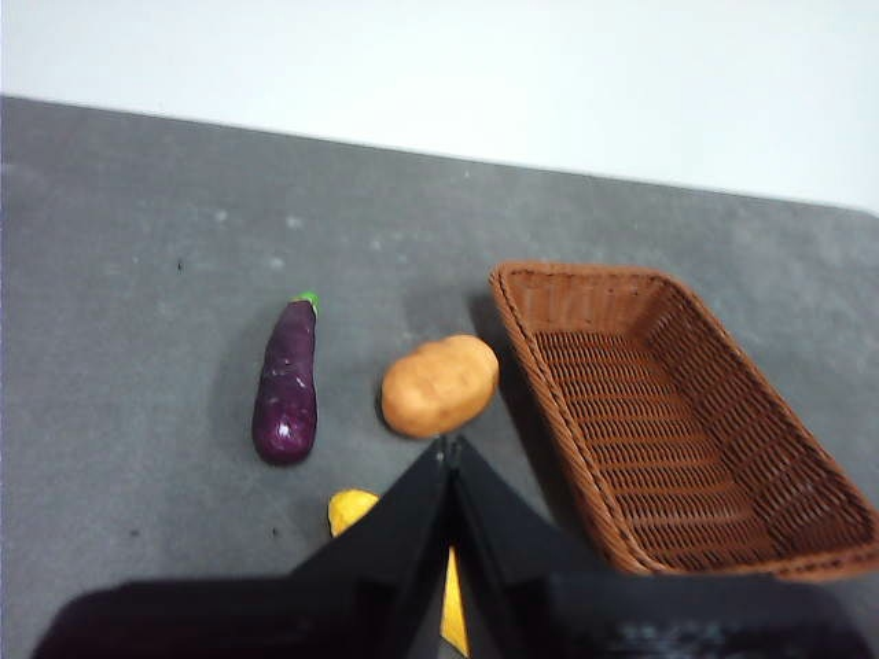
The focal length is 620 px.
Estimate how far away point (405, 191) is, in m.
0.710
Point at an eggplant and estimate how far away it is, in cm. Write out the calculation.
Pixel: (284, 411)
Opposite edges: (260, 377), (313, 377)
Size in the image = 313 − 260 = 53 px
Real size ≈ 3.3 cm
Distance from the camera = focal length × real size ÷ size in the image = 620 × 3.3 ÷ 53 = 38.6 cm
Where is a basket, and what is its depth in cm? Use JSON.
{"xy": [697, 474], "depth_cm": 46.6}
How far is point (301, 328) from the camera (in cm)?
44.1
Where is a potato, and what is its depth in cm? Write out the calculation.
Pixel: (441, 385)
Opposite edges: (385, 420), (492, 352)
Size in the image = √((492 − 385)² + (420 − 352)²) = 127 px
Real size ≈ 9.0 cm
Distance from the camera = focal length × real size ÷ size in the image = 620 × 9.0 ÷ 127 = 43.9 cm
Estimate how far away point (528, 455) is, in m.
0.457
